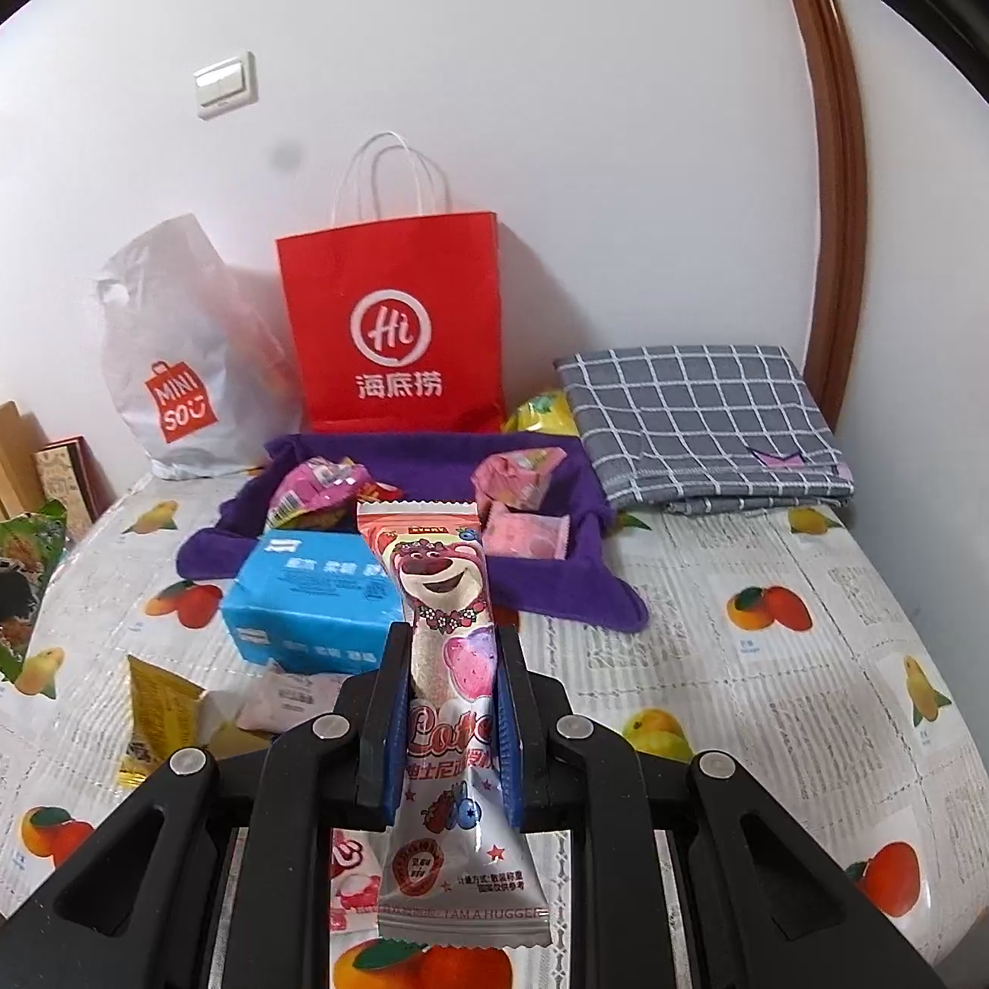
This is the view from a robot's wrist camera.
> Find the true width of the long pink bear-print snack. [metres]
From the image, the width of the long pink bear-print snack is estimated at 0.011 m.
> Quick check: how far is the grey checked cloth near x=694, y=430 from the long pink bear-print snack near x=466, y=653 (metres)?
From the grey checked cloth near x=694, y=430 to the long pink bear-print snack near x=466, y=653 it is 0.466 m.
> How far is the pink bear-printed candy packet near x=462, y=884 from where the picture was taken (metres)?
The camera sees the pink bear-printed candy packet near x=462, y=884 at a depth of 0.070 m.
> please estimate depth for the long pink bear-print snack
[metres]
The long pink bear-print snack lies at roughly 0.104 m from the camera.
